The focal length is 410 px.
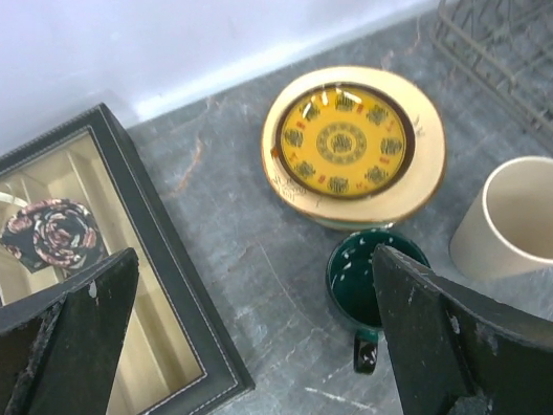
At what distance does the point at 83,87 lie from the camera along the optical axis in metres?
0.481

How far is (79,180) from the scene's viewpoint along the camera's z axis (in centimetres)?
41.7

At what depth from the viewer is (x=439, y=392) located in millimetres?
97

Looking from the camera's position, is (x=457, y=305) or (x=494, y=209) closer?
(x=457, y=305)

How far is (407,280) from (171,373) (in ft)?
0.919

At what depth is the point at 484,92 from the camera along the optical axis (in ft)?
1.677

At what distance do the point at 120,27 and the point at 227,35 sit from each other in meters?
0.129

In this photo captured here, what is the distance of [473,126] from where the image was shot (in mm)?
494

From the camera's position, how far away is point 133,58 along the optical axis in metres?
0.476

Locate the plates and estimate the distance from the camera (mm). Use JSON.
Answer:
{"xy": [353, 147], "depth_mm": 466}

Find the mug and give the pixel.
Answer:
[370, 279]

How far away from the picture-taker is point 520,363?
0.067 m

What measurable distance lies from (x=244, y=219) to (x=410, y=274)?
14.15 inches

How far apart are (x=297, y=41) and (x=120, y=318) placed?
1.659 ft

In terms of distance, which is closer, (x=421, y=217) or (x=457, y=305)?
(x=457, y=305)

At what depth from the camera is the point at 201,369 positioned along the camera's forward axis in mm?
335

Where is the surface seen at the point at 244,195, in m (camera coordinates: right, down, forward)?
(-0.038, -0.014, 0.480)

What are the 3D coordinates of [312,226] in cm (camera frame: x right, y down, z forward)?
(4.0, 2.2, 46.0)
